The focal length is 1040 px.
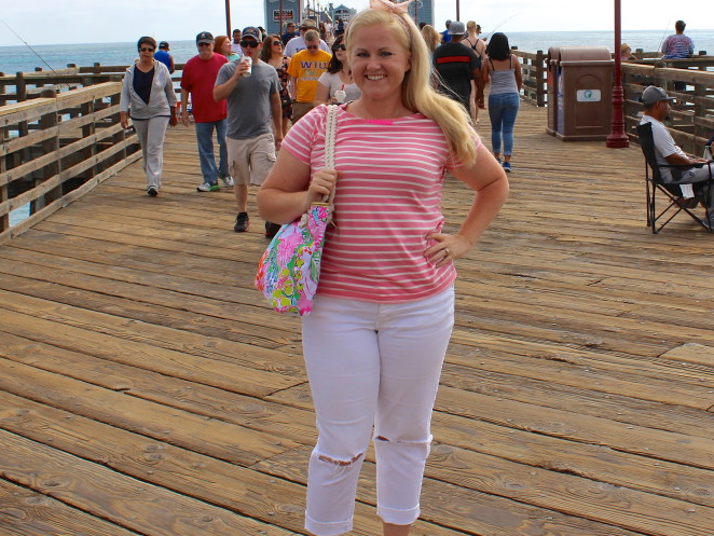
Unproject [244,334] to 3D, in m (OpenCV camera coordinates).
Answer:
(-0.60, 0.36, 5.63)

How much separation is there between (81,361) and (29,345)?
48 centimetres

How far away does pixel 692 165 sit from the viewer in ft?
25.8

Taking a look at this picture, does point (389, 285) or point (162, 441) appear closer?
point (389, 285)

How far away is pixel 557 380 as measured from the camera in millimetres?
4690

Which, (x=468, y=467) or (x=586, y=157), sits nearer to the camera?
(x=468, y=467)

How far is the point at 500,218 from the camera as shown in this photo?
8.99 meters

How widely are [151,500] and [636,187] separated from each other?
304 inches

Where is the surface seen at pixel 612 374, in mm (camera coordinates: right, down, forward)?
(1163, 486, 4732)

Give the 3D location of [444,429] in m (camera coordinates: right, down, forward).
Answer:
(0.35, 0.64, 4.13)

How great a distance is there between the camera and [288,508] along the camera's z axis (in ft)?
11.5

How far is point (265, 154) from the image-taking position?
8.31 m

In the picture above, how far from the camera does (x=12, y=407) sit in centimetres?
458

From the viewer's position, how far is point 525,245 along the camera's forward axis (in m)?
7.78

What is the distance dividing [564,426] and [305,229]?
1.97m

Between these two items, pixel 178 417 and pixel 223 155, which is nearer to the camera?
pixel 178 417

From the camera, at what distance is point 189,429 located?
4.25m

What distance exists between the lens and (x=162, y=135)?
10876 mm

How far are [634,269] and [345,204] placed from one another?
4.68 m

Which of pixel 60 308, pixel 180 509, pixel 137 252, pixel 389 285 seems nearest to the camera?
pixel 389 285

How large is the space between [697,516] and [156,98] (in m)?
8.30

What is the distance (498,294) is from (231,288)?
5.64 ft

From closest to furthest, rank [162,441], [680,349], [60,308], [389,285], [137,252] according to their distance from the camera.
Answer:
1. [389,285]
2. [162,441]
3. [680,349]
4. [60,308]
5. [137,252]
